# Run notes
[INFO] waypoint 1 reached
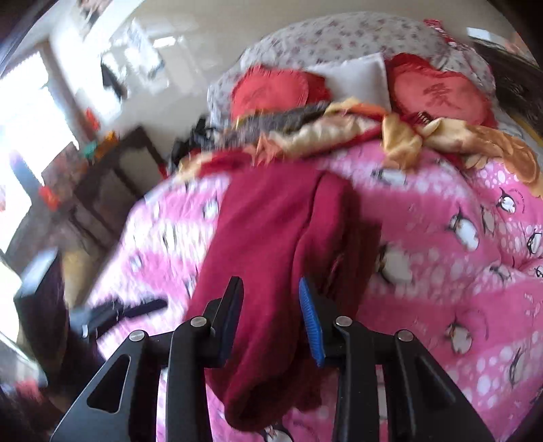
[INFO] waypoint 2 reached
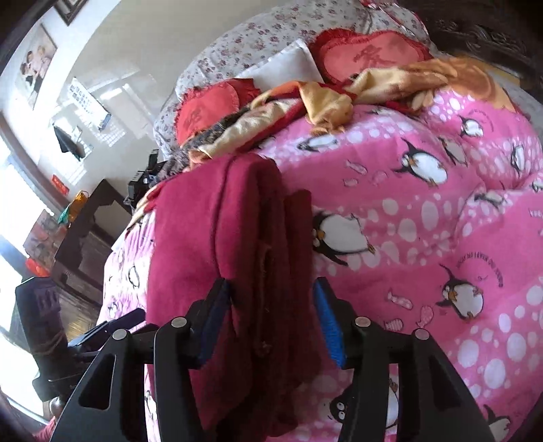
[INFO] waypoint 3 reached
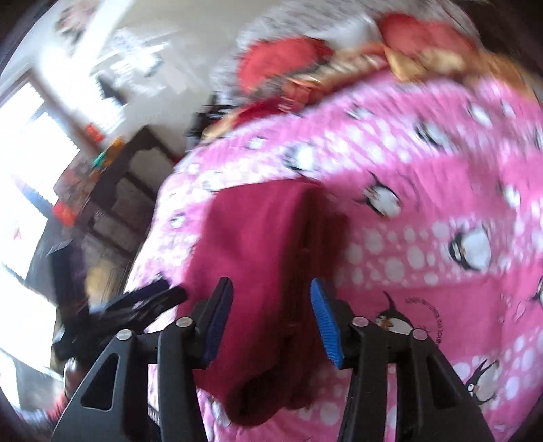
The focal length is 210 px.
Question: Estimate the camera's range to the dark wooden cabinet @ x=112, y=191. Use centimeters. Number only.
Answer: 117.4

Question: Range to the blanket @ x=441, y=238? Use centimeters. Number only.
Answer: 14.8

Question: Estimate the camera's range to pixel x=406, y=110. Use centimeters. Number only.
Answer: 19.8

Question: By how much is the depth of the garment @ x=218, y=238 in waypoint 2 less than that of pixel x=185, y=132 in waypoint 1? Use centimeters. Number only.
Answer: 125.4

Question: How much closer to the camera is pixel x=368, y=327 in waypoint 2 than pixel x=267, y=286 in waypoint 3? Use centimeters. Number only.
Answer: 8.4

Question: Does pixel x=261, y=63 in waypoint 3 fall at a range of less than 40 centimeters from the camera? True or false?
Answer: False.

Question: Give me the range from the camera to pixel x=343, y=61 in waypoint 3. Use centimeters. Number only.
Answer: 30.1

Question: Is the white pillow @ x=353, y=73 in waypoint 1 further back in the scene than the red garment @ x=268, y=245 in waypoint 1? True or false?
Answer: True.

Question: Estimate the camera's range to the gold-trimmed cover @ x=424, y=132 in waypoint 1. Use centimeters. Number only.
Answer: 27.4

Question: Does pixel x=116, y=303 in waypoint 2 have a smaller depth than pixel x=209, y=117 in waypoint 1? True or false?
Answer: True.

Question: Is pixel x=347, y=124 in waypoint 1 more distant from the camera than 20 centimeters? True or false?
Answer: True.

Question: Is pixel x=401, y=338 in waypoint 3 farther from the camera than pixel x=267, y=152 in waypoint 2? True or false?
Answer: False.

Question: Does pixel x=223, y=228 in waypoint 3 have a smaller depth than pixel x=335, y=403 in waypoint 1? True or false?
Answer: False.

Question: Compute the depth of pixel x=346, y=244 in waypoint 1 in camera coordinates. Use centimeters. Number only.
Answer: 16.4

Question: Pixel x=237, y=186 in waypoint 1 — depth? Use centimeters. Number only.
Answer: 24.8

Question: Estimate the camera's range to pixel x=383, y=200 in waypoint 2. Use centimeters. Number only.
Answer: 15.7

